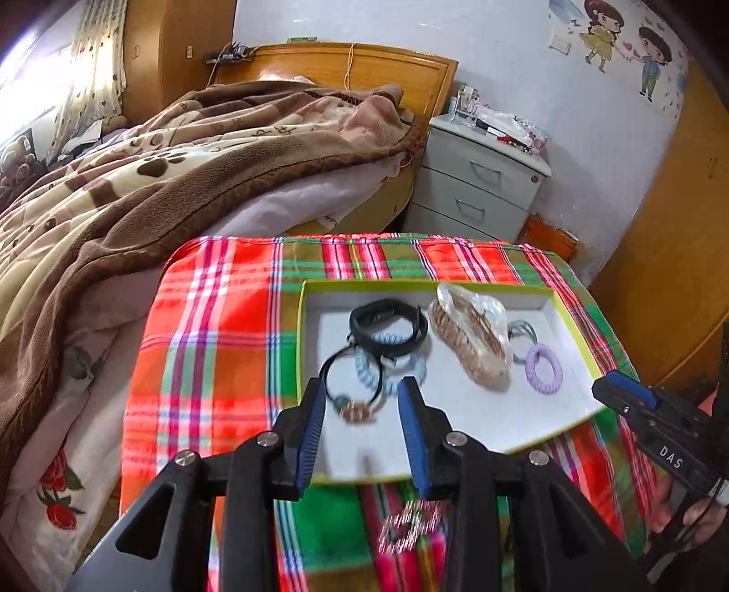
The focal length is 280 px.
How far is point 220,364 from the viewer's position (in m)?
0.189

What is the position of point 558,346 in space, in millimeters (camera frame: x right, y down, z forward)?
(222, 37, 256)

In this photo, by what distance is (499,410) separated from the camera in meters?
0.199

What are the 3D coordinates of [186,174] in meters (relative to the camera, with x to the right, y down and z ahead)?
(-0.266, -0.212, 0.329)

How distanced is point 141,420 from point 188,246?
0.614ft

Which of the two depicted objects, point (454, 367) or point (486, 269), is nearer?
point (454, 367)

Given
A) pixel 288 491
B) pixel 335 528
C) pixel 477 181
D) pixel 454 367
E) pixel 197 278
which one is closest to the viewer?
pixel 288 491

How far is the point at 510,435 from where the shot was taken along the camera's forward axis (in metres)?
0.186

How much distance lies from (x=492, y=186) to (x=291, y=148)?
1.993 ft

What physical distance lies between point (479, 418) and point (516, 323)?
0.371 feet

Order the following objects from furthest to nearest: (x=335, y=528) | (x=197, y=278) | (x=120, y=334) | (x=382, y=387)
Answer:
(x=120, y=334)
(x=197, y=278)
(x=382, y=387)
(x=335, y=528)

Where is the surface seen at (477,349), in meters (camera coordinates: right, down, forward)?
(0.087, 0.027, 0.195)

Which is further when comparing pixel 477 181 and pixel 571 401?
pixel 477 181

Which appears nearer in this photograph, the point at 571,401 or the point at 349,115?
the point at 571,401

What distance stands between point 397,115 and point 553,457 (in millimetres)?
878

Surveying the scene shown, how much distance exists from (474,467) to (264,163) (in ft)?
1.675

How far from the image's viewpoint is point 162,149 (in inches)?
21.82

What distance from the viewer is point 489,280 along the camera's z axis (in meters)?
0.305

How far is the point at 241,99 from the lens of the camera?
32.47 inches

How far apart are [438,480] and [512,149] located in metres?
0.903

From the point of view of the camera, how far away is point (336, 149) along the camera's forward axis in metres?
0.511

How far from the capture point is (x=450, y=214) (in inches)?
33.64

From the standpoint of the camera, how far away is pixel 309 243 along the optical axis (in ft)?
0.963
